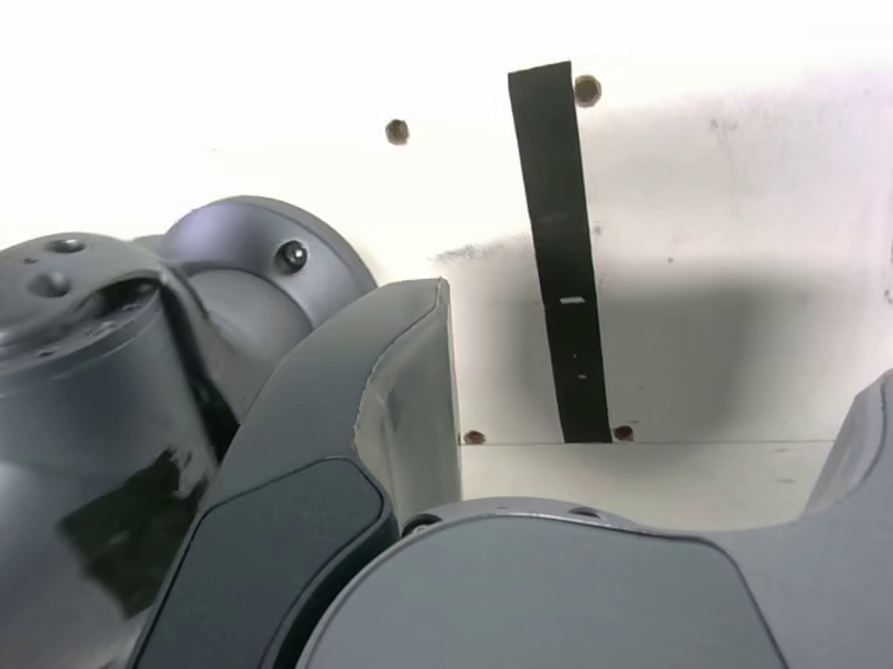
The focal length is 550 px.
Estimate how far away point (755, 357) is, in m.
0.199
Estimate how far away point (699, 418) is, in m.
0.216
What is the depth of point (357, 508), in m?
0.068
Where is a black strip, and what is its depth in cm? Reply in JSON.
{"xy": [540, 91], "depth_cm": 17.3}
